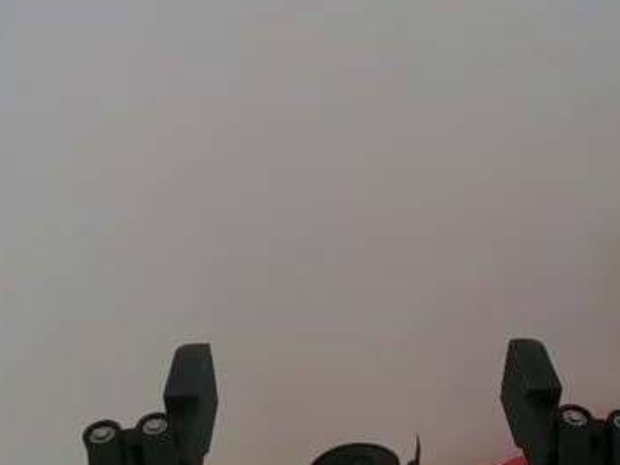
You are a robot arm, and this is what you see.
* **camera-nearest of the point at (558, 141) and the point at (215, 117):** the point at (215, 117)
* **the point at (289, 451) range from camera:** 43.4 centimeters
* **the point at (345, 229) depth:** 42.0 centimeters
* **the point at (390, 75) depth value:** 41.3 centimeters
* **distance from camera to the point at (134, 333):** 38.9 centimeters
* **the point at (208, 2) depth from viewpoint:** 37.4 centimeters
